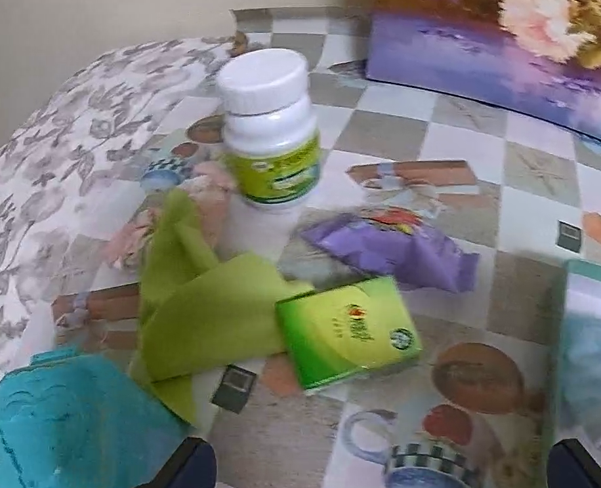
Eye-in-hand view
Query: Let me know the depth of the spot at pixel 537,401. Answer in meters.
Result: 0.177 meters
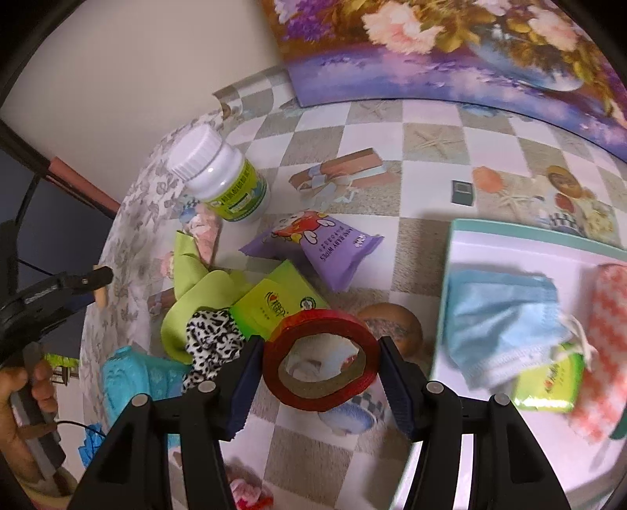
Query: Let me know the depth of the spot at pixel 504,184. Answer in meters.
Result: 0.153 meters
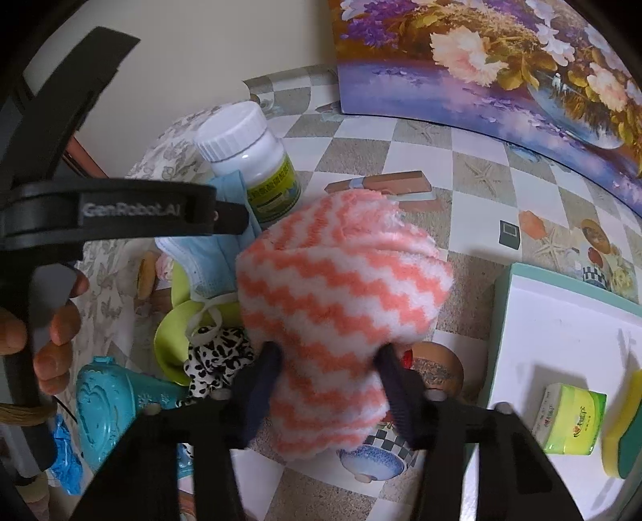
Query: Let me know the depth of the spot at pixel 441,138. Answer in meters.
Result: 0.214 meters
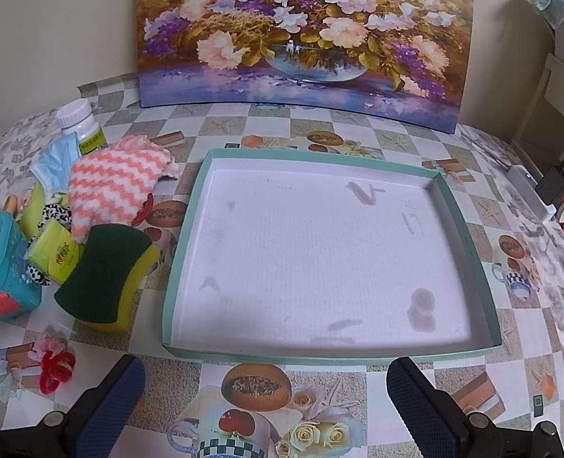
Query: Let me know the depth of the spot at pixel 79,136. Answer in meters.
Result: 0.297 meters
